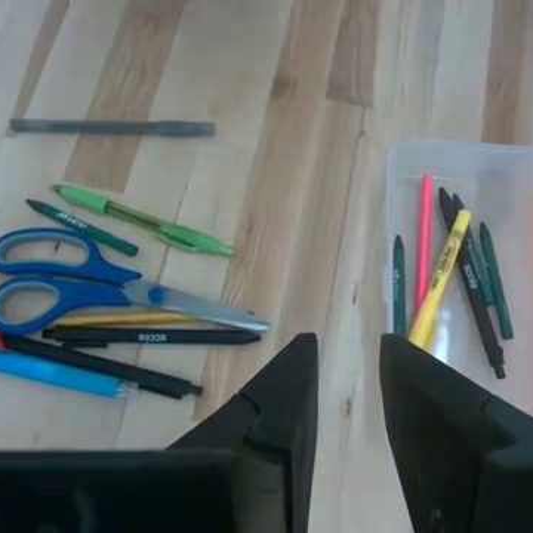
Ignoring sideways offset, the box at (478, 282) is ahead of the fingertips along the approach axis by 22.6 centimetres.
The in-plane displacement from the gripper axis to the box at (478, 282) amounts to 11.6 centimetres to the right and 7.4 centimetres down.
